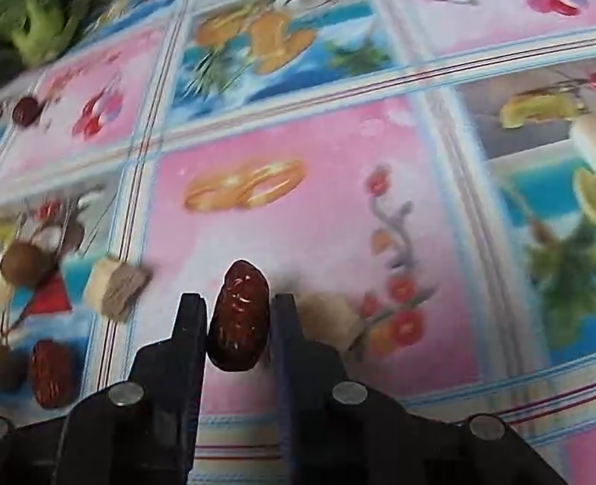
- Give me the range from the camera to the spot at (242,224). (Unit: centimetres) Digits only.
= 17.8
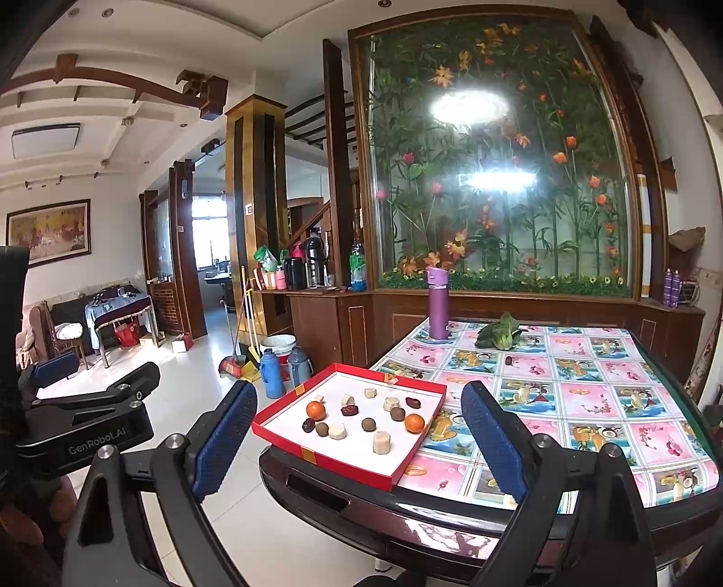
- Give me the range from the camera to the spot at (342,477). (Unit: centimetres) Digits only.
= 32.2
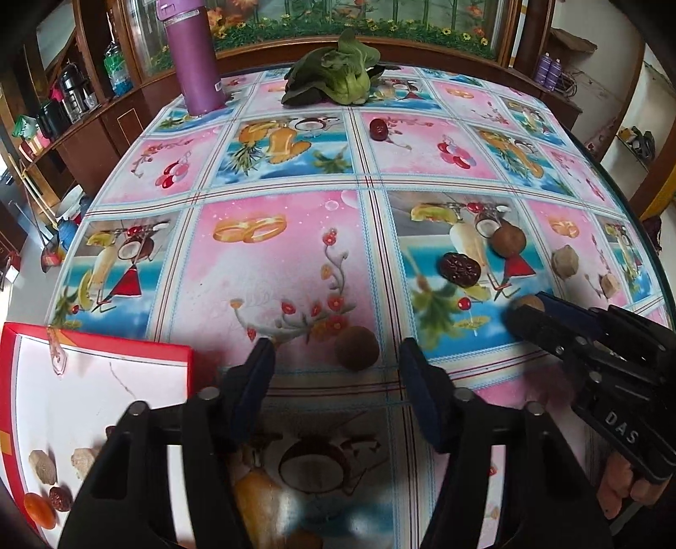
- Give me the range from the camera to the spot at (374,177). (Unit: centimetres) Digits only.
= 19.7
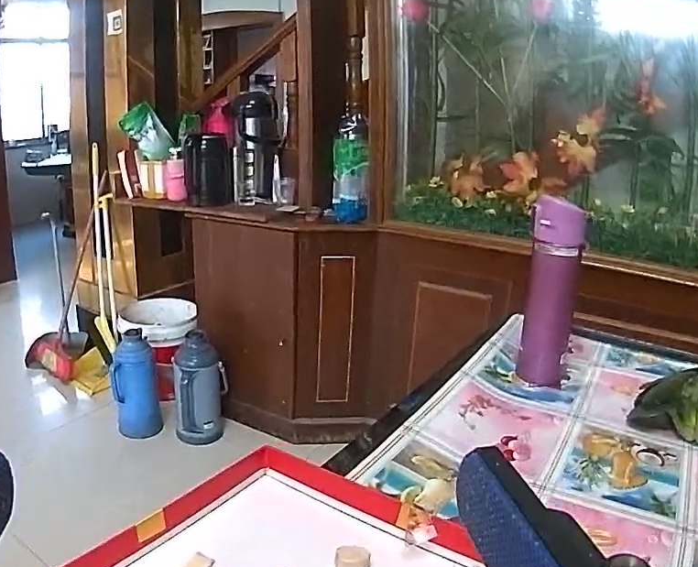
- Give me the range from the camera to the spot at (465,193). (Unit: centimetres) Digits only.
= 155.8
